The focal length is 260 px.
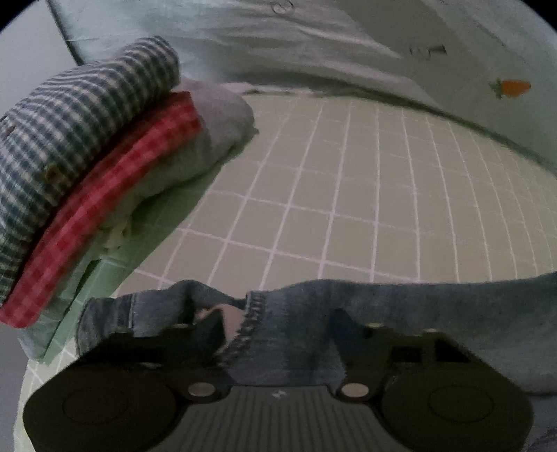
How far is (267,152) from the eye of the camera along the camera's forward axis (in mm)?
256

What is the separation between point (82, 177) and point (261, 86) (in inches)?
11.72

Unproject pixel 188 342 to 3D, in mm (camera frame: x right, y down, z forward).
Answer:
(-34, 32, 86)

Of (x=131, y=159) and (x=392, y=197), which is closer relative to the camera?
(x=131, y=159)

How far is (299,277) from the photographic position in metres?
0.185

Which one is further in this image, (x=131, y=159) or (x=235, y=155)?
(x=235, y=155)

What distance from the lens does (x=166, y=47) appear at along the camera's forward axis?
0.470 ft

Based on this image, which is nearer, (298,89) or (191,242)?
(191,242)

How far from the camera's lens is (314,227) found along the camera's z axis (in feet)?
0.678

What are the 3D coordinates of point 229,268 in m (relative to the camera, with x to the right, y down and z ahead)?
(-0.038, 0.011, 0.190)

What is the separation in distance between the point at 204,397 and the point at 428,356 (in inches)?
2.77

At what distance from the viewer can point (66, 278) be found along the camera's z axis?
0.143 meters

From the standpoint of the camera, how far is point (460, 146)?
0.869ft

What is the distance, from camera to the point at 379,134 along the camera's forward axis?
10.71 inches

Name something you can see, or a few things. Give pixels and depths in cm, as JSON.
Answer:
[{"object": "green gridded mat", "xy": [348, 209], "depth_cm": 21.5}]

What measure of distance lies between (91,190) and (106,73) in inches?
3.41

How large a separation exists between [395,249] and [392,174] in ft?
0.292

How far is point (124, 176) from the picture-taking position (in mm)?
152
